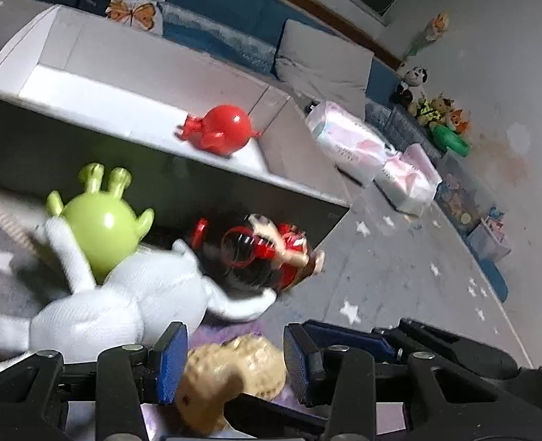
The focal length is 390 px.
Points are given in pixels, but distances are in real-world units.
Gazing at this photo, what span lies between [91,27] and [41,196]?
0.19 m

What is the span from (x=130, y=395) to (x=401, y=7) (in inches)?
133.50

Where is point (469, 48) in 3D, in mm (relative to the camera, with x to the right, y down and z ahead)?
(1375, -1173, 2229)

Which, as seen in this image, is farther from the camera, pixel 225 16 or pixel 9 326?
pixel 225 16

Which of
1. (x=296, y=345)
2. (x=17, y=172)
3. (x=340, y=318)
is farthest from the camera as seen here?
(x=340, y=318)

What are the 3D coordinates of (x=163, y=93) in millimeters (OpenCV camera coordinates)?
(-112, -136, 388)

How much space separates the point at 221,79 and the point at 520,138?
2.21 meters

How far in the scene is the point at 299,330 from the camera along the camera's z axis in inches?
5.59

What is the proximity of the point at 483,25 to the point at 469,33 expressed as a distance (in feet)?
0.42

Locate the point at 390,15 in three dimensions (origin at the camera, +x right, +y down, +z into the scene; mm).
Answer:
(1019, -1699, 2821)

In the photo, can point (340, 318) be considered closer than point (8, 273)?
No

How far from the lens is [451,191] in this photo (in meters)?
1.95

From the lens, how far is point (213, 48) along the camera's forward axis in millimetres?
1704

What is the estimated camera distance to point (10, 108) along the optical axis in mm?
175

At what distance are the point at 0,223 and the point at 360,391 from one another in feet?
0.73

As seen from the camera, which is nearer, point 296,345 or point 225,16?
point 296,345

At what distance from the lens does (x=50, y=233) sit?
6.60 inches

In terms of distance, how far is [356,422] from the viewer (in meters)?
0.07

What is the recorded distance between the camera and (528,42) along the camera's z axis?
188.7 cm

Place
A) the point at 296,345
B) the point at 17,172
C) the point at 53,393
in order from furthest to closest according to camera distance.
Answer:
the point at 17,172 > the point at 296,345 > the point at 53,393

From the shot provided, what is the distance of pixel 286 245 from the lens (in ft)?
0.91

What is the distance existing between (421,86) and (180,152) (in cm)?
263.5

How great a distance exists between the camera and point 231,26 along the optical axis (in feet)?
6.00
